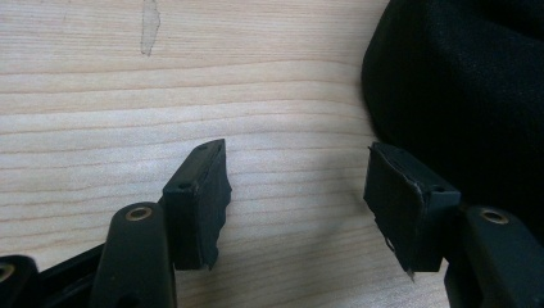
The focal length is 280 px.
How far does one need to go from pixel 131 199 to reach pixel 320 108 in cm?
10.5

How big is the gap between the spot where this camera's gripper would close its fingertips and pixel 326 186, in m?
0.036

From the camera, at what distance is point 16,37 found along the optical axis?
133 mm

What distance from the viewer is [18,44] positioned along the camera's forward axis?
0.132m

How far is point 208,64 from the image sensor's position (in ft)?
0.483

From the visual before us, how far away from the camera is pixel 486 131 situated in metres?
0.113

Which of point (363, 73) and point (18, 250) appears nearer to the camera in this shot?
point (18, 250)

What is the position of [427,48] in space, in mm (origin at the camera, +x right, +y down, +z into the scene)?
(68, -45, 118)

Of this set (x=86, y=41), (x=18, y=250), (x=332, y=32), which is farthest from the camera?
(x=332, y=32)

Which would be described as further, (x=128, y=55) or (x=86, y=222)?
(x=128, y=55)

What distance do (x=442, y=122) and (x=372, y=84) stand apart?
0.142 feet

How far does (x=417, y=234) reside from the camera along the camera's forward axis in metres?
0.074

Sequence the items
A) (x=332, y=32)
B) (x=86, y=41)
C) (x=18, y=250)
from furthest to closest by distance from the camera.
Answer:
(x=332, y=32)
(x=86, y=41)
(x=18, y=250)

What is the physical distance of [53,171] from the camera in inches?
4.74

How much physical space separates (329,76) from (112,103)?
115mm

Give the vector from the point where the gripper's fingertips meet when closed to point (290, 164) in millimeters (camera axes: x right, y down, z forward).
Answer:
(-1, -1, 29)

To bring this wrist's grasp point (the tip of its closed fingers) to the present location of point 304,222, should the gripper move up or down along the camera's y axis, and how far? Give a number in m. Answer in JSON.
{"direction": "down", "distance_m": 0.027}

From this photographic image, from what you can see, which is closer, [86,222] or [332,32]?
[86,222]

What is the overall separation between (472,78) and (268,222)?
0.105 metres

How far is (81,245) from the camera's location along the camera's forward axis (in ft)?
0.377

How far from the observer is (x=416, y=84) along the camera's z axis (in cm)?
12.7

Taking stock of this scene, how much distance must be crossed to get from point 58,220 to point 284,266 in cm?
9.9

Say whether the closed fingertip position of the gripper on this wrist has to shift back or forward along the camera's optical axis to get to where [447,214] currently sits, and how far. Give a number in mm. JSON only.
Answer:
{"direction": "back", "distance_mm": 41}

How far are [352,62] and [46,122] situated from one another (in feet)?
0.530

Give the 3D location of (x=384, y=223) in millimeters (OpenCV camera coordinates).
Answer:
(37, 23, 91)

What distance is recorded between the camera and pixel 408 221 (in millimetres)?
77

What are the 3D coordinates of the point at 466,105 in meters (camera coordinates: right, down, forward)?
(0.080, -0.020, 0.113)
